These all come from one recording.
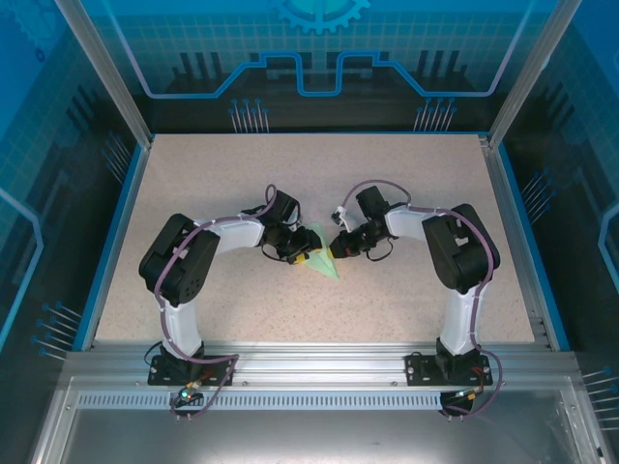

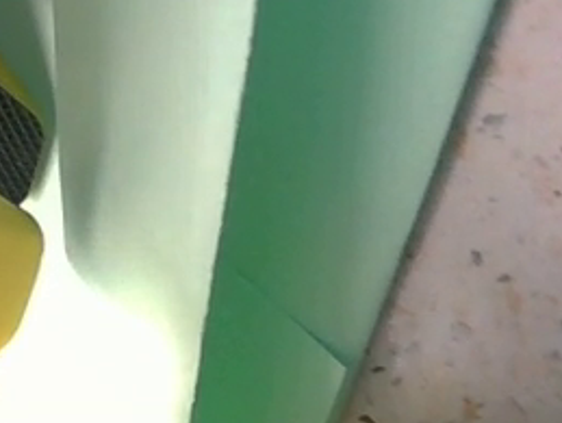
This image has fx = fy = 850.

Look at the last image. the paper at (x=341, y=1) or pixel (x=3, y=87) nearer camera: paper at (x=341, y=1)
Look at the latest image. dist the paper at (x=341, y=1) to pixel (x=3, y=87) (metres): 0.054
